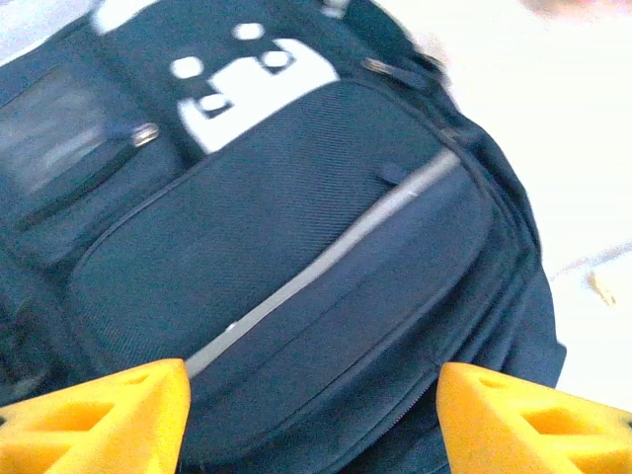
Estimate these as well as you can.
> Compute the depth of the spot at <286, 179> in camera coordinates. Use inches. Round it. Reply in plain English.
The camera is 9 inches from the spot at <286, 179>.
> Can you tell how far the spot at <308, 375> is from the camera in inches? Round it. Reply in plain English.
Its depth is about 7 inches.
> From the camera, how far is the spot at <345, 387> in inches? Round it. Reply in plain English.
Estimated at 7 inches.
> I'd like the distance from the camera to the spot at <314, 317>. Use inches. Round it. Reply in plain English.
Its depth is about 8 inches.
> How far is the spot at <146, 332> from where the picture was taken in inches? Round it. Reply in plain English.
That's 8 inches.
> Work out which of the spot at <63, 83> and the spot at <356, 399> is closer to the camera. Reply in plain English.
It's the spot at <356, 399>.
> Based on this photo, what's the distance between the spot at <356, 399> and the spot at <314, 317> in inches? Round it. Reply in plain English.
Around 2 inches, point to point.
